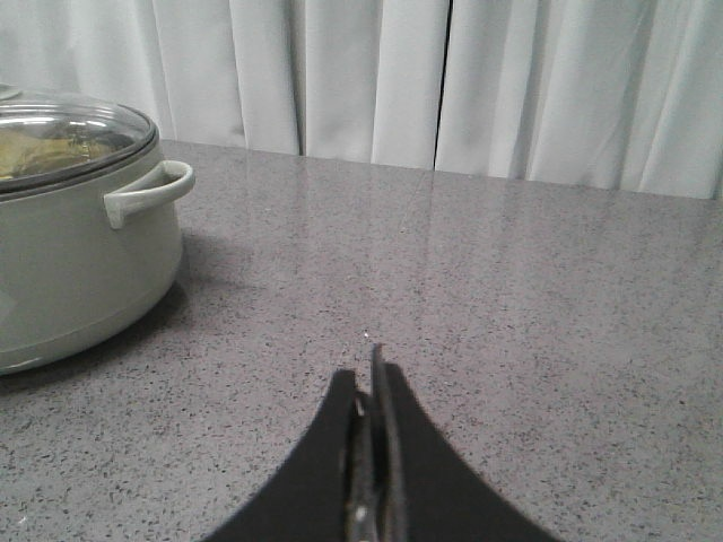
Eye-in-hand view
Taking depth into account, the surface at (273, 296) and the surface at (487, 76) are 42.9 cm apart.
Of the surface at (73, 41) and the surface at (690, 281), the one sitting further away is the surface at (73, 41).
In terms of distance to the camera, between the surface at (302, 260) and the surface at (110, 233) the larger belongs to the surface at (302, 260).
